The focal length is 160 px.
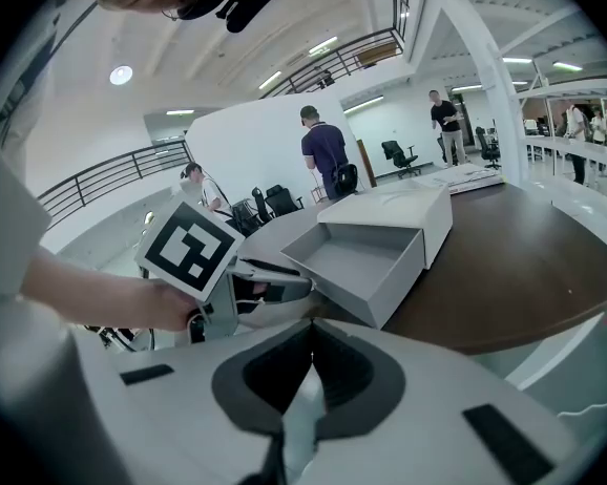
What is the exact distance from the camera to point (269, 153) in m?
2.85

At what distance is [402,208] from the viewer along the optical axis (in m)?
0.22

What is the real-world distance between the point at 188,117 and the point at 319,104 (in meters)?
4.38

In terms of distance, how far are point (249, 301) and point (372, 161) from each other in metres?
5.40

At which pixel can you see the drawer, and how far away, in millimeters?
(355, 260), 279 millimeters

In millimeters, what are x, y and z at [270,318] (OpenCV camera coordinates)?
(-58, 132, 258)

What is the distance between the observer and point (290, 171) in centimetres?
288.7

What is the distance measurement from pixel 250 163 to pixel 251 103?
121.4cm

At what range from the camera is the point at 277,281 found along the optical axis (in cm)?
17.1

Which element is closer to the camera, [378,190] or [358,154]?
[378,190]

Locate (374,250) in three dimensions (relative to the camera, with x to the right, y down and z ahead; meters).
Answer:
(0.128, 0.014, 0.271)

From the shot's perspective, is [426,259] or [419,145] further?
[419,145]

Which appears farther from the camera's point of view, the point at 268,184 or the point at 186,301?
the point at 268,184

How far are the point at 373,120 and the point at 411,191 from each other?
5259mm

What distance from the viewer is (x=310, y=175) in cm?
277.7

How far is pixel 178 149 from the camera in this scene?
3588 millimetres

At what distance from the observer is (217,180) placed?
3.63 m

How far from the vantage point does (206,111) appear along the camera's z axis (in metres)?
3.73
